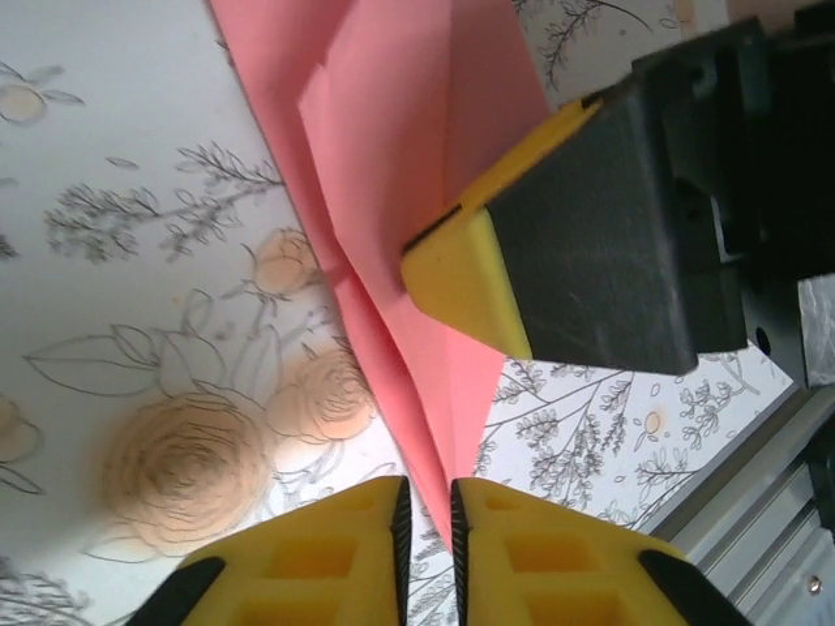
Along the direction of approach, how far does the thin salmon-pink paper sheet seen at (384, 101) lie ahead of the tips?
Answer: Roughly 3.3 inches
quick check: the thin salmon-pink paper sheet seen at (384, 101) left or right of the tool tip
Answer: Left
